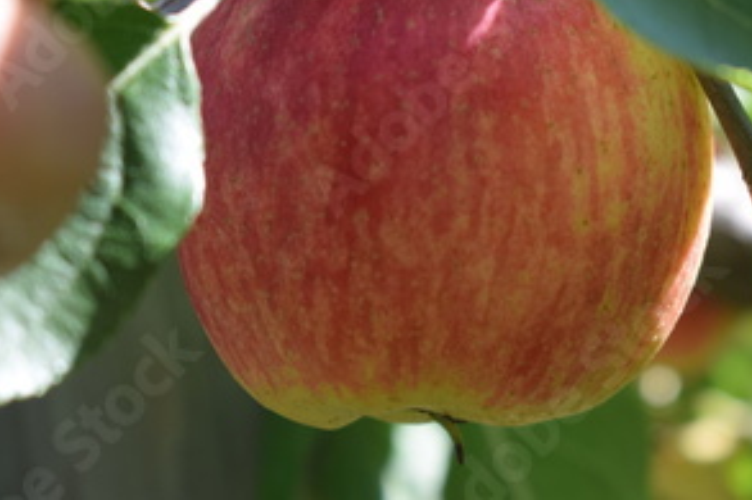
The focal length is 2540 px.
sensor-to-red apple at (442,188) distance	0.370 m.
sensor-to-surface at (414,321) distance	0.376 m.
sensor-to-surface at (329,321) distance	0.379 m.
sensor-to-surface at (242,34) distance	0.389 m.
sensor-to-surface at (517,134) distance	0.373 m.
